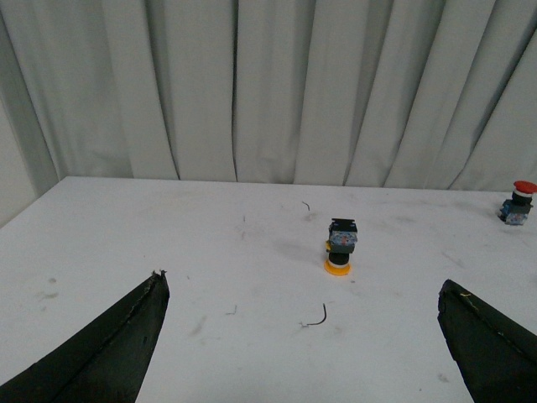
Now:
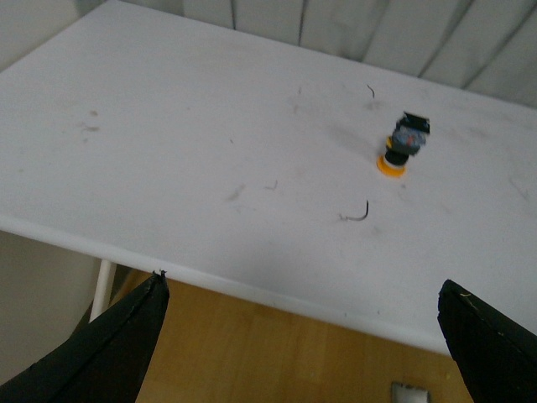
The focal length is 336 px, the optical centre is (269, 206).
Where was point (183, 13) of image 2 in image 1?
[132, 176]
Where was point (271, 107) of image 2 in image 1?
[220, 238]
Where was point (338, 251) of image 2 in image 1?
[306, 360]
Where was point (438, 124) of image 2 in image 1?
[369, 220]
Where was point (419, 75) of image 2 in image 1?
[343, 183]
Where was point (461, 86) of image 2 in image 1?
[380, 185]
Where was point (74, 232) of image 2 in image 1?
out of view
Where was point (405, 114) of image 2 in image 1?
[333, 220]
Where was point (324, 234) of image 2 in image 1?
[289, 346]
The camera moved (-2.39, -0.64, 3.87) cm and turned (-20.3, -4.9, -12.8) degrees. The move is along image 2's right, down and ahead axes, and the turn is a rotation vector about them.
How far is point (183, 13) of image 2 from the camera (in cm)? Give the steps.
Same point in image 1: (132, 176)
Lens distortion: small
With the camera's turn undone = (132, 176) rotated by (20.3, 4.9, 12.8) degrees = (175, 20)
Disparity in x = 175 - 183 = -8 px, too small to triangulate
Estimated depth ≈ 61.6 cm
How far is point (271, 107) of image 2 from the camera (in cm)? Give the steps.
Same point in image 1: (220, 238)
Lens distortion: small
With the camera's turn undone = (220, 238) rotated by (20.3, 4.9, 12.8) degrees = (256, 109)
Disparity in x = 256 - 271 = -15 px
Pixels from centre = 256 - 269 = -13 px
Depth = (focal length · move right - pixels from centre · move ahead) / disparity = (336 · (-2.39) - (-13) · 3.87) / (-15) = (-803.04 - (-50.31)) / (-15) = -752.73 / (-15) = 50.2 cm
